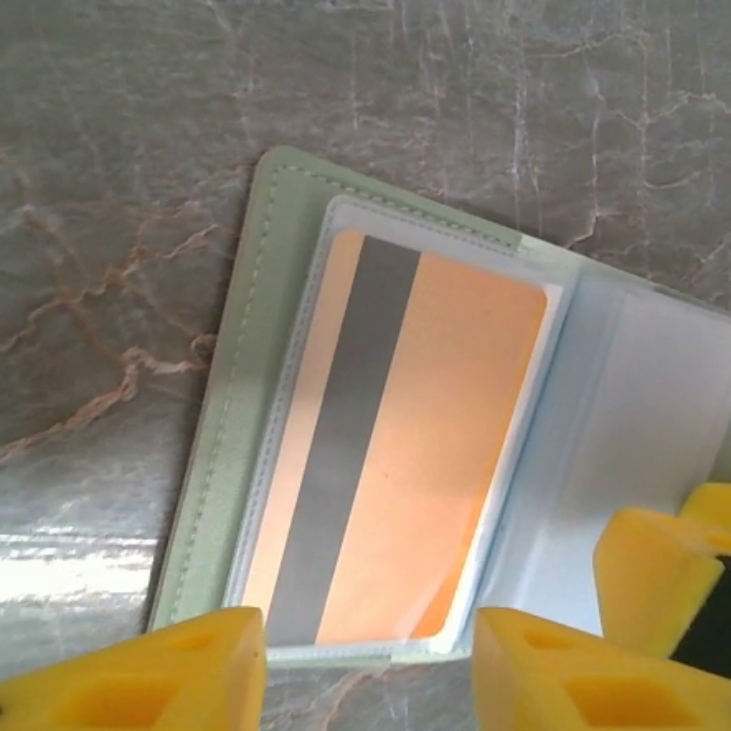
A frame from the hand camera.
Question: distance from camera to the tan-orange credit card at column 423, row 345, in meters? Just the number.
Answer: 0.131

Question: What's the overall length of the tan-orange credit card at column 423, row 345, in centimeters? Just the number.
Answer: 8.6

